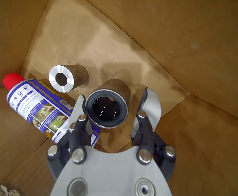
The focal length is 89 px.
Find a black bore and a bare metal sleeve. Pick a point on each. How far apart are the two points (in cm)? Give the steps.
Black bore: at (107, 109), depth ≈ 12.3 cm
Bare metal sleeve: at (67, 78), depth ≈ 11.8 cm
Gap in the image plane ≈ 6.8 cm
Depth gap = 12.3 - 11.8 = 0.5 cm
Distance = √(gap in the image plane² + depth gap²) = √(6.8² + 0.5²) = 6.8 cm
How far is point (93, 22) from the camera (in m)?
0.13
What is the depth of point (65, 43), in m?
0.15
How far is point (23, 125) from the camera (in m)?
0.14
